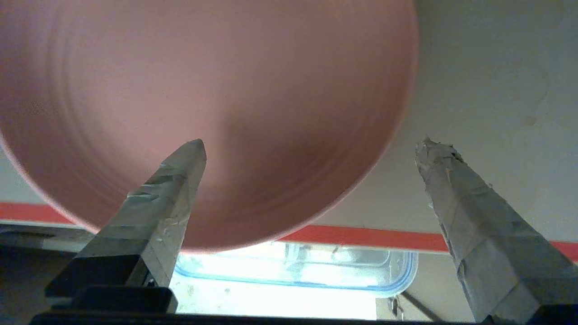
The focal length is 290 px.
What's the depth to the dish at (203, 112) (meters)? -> Roughly 0.160 m
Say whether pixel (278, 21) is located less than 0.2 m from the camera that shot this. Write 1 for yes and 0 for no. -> 1
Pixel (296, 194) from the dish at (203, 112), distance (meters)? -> Roughly 0.069 m
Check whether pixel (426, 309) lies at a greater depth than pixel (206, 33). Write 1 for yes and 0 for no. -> 1
